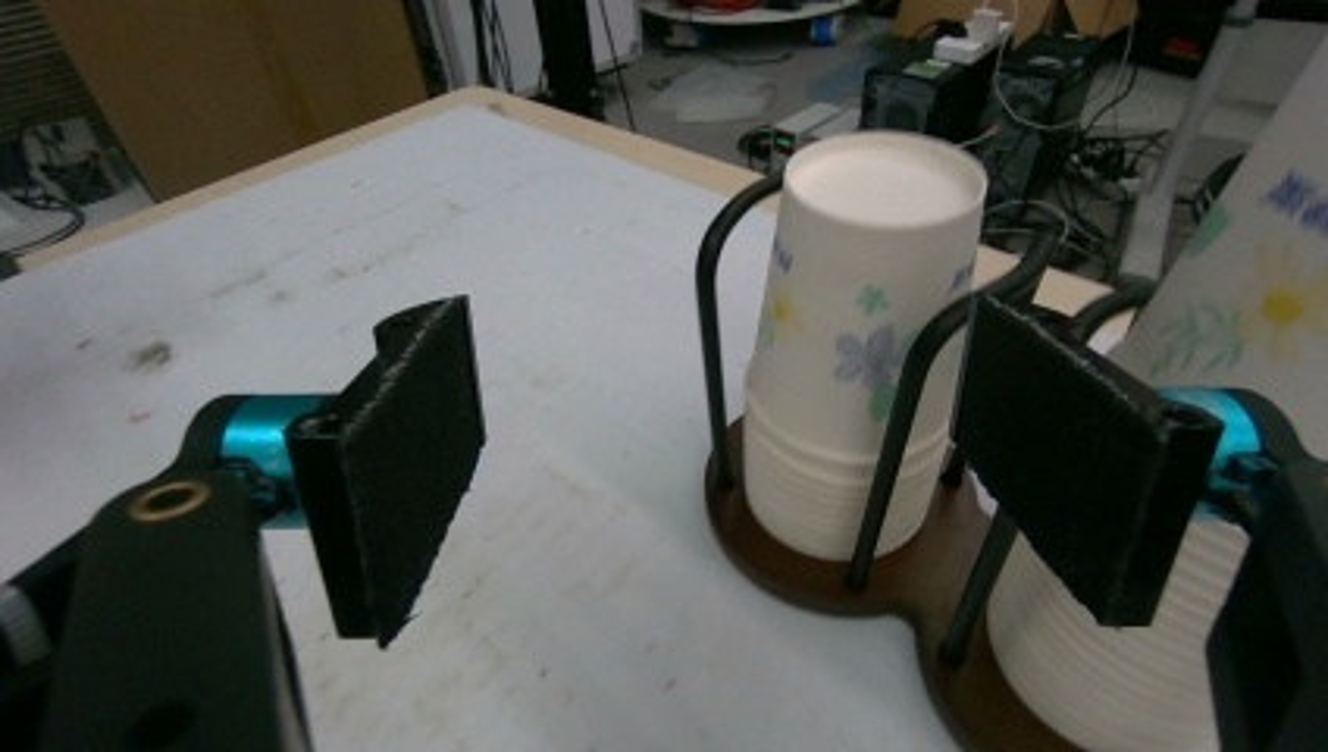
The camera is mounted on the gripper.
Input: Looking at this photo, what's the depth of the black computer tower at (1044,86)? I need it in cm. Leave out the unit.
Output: 144.6
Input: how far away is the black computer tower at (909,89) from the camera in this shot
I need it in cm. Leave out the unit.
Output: 146.0
